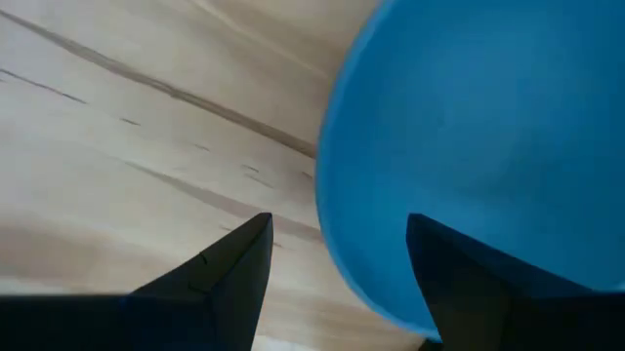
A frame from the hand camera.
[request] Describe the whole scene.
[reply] A round blue object that looks like a bowl or plate sits on a pale wooden surface with darker grain lines. It is partly cut off by the right side of the picture. Two dark gripper fingers reach in from the bottom edge.
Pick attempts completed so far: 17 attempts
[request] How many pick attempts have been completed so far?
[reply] 17 attempts
[request] Depth reading at the point at (x=317, y=123) (millimeters)?
[reply] Looks like 163 mm.
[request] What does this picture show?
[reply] It shows a blue bowl or plate on a light wood surface, with two black gripper fingers in front of the camera.
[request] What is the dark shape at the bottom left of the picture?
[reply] It is one of the gripper's fingers.
